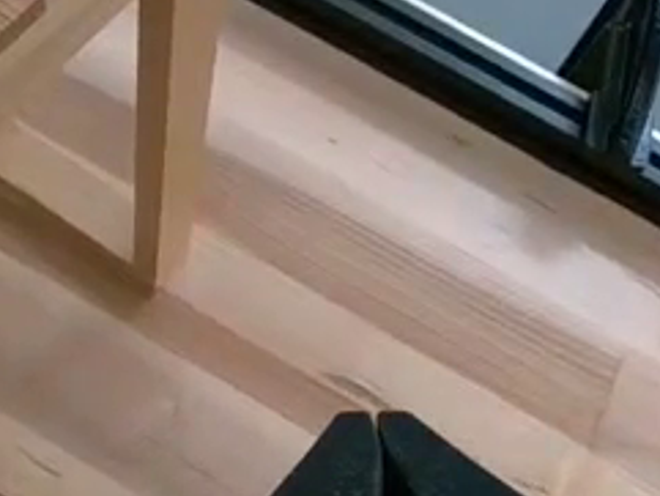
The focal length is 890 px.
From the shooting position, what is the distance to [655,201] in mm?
342

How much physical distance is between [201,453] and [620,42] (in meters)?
0.223

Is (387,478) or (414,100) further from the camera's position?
(414,100)

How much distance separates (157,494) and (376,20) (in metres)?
0.193

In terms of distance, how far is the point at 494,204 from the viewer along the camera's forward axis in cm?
33.4

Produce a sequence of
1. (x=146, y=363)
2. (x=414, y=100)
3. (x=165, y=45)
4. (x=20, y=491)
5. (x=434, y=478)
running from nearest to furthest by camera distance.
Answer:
(x=434, y=478), (x=165, y=45), (x=20, y=491), (x=146, y=363), (x=414, y=100)

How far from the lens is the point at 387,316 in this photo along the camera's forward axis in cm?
30.4

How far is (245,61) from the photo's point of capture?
1.120 ft

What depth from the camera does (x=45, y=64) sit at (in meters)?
0.138

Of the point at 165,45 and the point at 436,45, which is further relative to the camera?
the point at 436,45

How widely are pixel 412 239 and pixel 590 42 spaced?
14.1 cm

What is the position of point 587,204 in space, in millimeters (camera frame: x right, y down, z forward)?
(98, -16, 343)

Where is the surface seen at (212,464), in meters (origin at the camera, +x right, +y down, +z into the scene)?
(-0.036, 0.066, 0.268)

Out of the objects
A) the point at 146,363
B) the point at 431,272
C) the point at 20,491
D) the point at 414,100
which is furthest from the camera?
the point at 414,100

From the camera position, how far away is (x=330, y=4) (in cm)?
34.2

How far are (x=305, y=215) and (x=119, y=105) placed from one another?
0.078m

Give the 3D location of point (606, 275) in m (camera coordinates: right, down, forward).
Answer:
(0.102, 0.010, 0.330)

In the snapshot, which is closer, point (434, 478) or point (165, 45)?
point (434, 478)

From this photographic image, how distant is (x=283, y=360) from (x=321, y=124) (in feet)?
0.313

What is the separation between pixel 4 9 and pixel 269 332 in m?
0.180

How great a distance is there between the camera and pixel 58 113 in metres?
0.312

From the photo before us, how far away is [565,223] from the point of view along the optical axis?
33.7 cm

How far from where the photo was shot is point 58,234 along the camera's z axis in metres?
0.293
